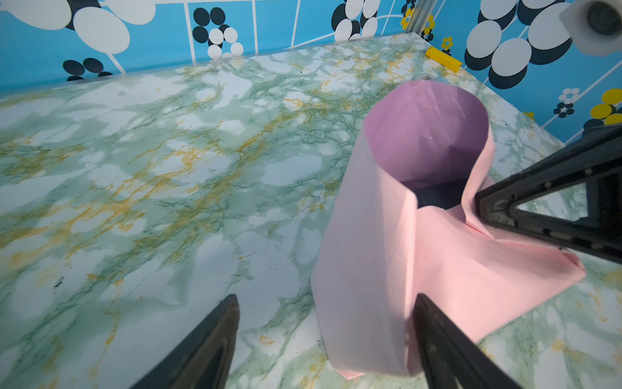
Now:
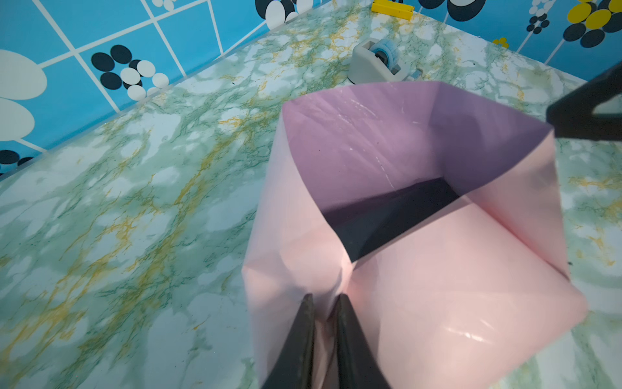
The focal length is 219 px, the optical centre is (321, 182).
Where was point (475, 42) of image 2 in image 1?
[508, 108]
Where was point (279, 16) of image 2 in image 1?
[346, 33]
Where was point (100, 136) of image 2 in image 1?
[180, 75]
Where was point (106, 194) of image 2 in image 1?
[178, 124]
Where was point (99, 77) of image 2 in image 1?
[193, 28]
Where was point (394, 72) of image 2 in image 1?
hidden
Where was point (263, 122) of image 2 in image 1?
[322, 111]
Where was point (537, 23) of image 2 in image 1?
[564, 109]
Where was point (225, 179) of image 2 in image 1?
[283, 145]
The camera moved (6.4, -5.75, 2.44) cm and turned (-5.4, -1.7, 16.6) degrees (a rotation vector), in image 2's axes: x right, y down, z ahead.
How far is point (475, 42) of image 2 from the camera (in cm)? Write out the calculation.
Match in image 1: (508, 108)
Lens distortion: small, but non-square pixels can throw off triangulation
Depth by eye ≈ 44.6 cm
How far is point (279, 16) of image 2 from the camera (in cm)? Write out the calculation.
Match in image 1: (346, 33)
Lens distortion: small, but non-square pixels can throw off triangulation
Depth by eye ≈ 49.3 cm
